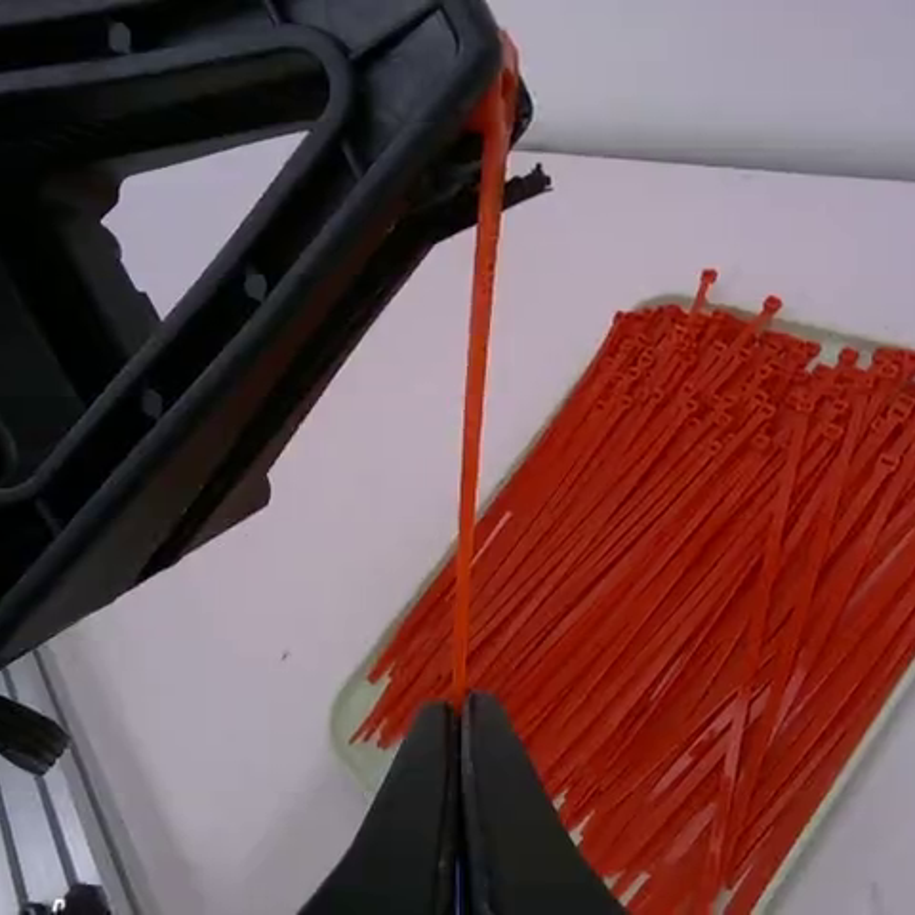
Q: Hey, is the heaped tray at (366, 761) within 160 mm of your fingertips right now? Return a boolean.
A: false
